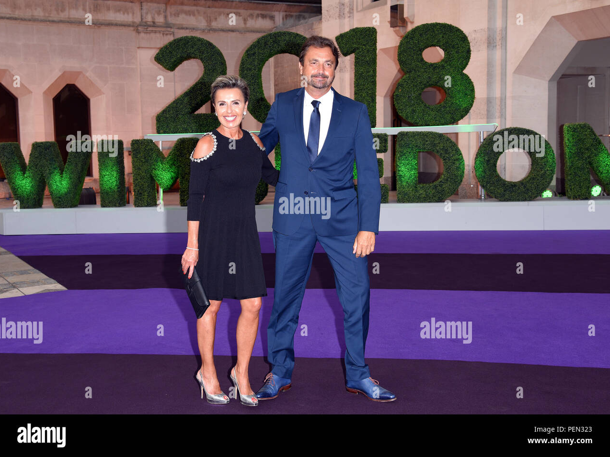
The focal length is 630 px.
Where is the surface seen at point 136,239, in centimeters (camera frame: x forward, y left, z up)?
(1159, 311, -19)

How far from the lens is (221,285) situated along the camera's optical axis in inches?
147

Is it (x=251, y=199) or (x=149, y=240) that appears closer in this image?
(x=251, y=199)

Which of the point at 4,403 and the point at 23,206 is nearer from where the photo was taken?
the point at 4,403

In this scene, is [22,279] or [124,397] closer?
[124,397]

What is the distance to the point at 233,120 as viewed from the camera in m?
3.70

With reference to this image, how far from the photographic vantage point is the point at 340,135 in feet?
12.6

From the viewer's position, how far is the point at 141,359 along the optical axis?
469cm

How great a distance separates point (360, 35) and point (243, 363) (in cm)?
992

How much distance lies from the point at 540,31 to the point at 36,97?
15097mm

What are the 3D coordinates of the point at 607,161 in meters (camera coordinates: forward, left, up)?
(12.02, -5.77, 1.28)

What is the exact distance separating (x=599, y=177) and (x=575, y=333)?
7896 millimetres

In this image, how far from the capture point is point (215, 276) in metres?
3.74

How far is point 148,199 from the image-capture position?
12.8 meters

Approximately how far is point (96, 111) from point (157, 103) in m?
2.06

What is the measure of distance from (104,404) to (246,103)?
6.55 feet

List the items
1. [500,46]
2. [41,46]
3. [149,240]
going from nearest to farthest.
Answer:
1. [149,240]
2. [500,46]
3. [41,46]

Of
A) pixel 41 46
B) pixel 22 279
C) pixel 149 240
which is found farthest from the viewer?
pixel 41 46

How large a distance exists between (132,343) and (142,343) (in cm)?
8

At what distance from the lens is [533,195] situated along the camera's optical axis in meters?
12.3

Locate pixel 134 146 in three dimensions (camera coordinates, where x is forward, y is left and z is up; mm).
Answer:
(12499, 3377, 1636)

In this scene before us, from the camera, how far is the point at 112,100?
68.3 feet

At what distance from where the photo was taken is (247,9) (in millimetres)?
21656
